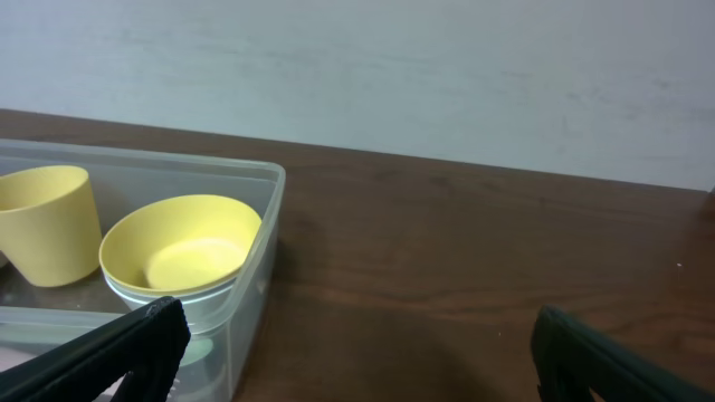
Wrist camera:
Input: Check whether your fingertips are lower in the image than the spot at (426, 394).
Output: No.
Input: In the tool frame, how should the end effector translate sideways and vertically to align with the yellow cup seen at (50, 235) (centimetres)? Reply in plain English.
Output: The alignment correction needed for the yellow cup seen at (50, 235) in the gripper's frame is 23.7 cm left and 7.0 cm down.
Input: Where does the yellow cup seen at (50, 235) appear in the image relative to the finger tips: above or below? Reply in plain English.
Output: In the image, the yellow cup seen at (50, 235) is above the finger tips.
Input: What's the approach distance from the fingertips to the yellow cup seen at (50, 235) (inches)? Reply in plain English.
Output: The gripper's remaining advance to be level with the yellow cup seen at (50, 235) is 6.7 in.
